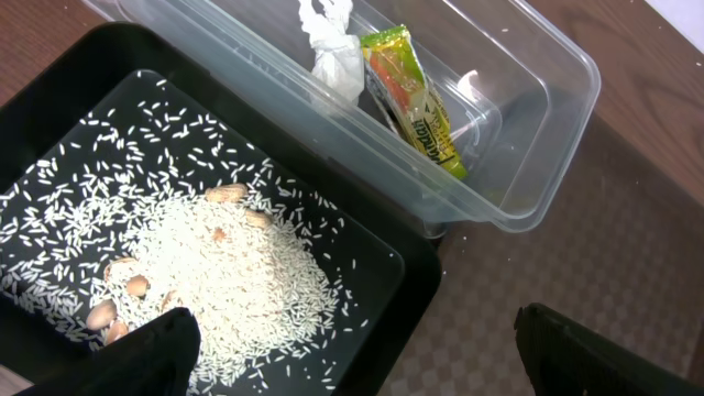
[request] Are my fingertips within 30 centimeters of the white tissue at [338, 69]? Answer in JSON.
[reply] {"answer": true}
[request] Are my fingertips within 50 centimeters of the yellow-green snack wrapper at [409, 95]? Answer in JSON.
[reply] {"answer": true}
